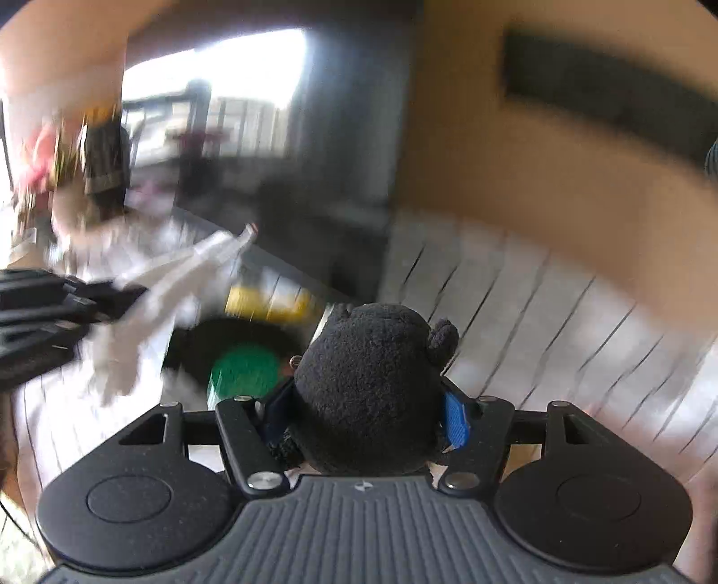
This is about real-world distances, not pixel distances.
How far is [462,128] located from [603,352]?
0.269m

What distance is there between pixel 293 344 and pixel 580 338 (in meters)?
0.297

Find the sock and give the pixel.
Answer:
(180, 279)

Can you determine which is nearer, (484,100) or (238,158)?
(484,100)

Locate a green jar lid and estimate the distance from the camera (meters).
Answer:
[245, 371], 0.305 meters

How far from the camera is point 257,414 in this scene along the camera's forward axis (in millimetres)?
93

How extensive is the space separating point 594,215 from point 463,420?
0.913 ft

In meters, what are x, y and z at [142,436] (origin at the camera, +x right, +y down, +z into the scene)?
(-0.058, 0.034, 0.069)

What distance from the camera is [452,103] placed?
0.289 metres

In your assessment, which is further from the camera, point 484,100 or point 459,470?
point 484,100

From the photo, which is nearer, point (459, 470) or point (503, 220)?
point (459, 470)

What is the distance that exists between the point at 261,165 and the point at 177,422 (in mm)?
292

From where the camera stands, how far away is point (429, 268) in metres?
0.386

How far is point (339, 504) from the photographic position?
51 mm

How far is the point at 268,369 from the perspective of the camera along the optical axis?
313 millimetres

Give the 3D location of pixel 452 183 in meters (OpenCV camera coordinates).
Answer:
(0.091, -0.133, 0.334)

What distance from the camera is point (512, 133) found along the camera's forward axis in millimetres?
269

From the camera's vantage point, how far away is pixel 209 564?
0.034 meters

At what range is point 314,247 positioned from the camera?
30.2cm

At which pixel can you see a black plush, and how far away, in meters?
[368, 382], 0.107 meters
